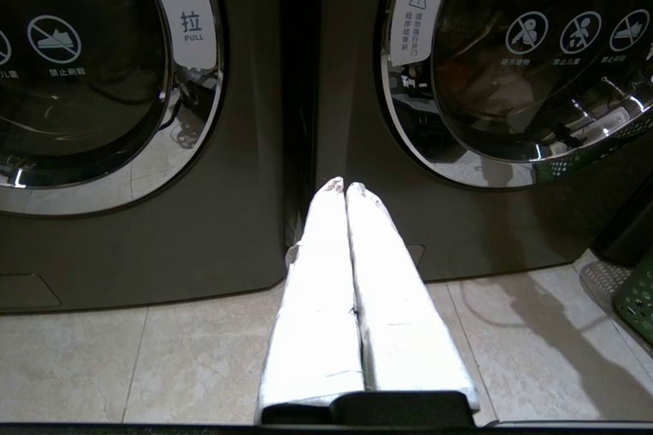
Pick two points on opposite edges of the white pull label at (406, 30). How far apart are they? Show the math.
True size ≈ 5.6 cm
Endpoints: (390, 28), (433, 35)
Size in the image = √((433 − 390)² + (35 − 28)²) = 44 px
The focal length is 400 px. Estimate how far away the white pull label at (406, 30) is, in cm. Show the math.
Depth = focal length × true size / size in the image = 400 × 5.6 / 44 = 50.9 cm
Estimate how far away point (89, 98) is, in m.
0.527
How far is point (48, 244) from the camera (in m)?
0.689
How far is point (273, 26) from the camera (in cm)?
51.3
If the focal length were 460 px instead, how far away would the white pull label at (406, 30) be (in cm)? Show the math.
Depth = focal length × true size / size in the image = 460 × 5.6 / 44 = 58.5 cm
